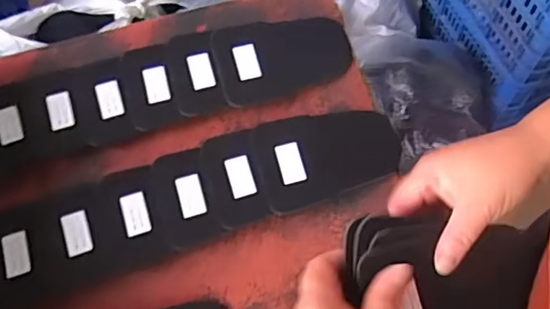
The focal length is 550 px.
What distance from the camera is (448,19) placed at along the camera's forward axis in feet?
4.232

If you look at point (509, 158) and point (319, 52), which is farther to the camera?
point (319, 52)

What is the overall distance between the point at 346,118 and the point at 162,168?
186 millimetres

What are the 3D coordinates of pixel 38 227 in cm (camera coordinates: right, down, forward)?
(-21.8, 6.7, 53.3)

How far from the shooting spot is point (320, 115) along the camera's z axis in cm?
56.0

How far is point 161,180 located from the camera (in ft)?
1.767

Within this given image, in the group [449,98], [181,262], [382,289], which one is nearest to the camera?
[382,289]

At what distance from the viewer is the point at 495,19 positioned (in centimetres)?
107.9

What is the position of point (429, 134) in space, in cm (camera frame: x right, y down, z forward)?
(33.3, -4.3, 116.9)

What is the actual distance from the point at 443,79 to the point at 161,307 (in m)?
0.850

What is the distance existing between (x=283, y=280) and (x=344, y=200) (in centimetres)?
9.4

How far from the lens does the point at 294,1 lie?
0.611 metres

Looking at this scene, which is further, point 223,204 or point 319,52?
point 319,52

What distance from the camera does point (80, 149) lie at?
56.2cm

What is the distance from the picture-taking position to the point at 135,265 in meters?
0.517

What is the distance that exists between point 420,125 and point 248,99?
689mm

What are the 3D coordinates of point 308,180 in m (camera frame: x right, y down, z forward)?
(0.032, 0.024, 0.527)

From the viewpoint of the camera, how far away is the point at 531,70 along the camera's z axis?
3.437 ft

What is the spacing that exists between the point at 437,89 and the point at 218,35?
700 mm

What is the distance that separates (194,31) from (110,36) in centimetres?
9.1

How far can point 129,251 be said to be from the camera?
0.521 metres

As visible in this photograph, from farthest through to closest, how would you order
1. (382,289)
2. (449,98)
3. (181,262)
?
(449,98)
(181,262)
(382,289)
